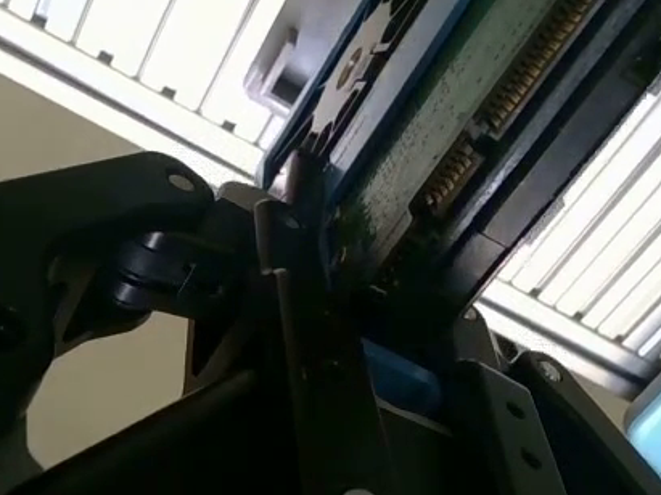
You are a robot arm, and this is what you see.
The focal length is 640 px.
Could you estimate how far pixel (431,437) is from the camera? Approximately 9.1 cm.
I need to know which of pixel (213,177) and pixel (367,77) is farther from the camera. It's pixel (213,177).
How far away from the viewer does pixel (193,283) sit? Its depth is about 10.2 cm.
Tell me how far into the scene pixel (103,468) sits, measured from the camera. Somewhere near 6.3 cm.
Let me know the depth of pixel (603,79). About 9.4 cm from the camera.
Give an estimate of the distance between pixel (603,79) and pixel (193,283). Approximately 7.0 cm.
